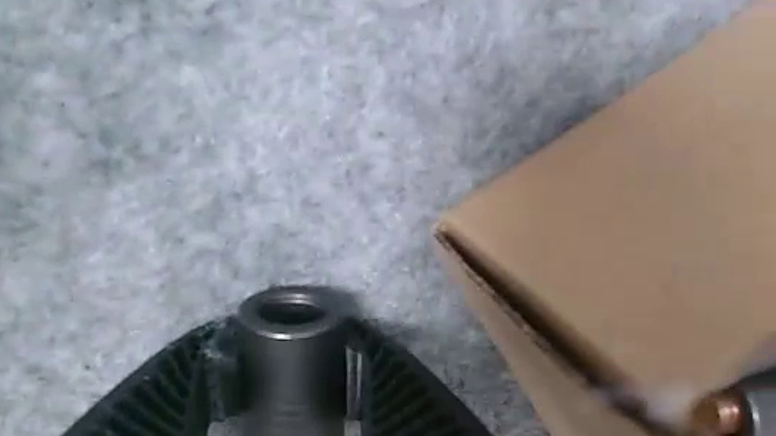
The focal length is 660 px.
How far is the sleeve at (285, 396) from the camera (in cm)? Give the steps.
Physical span ~ 1.9 cm
Opposite edges: (239, 396), (349, 396)
Span in pixels = 349 - 239 = 110 px
Distance = focal length * physical span / span in pixels = 660 * 1.9 / 110 = 11.4 cm
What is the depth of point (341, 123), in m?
0.111
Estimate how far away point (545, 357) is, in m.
0.082
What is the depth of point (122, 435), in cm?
9.1
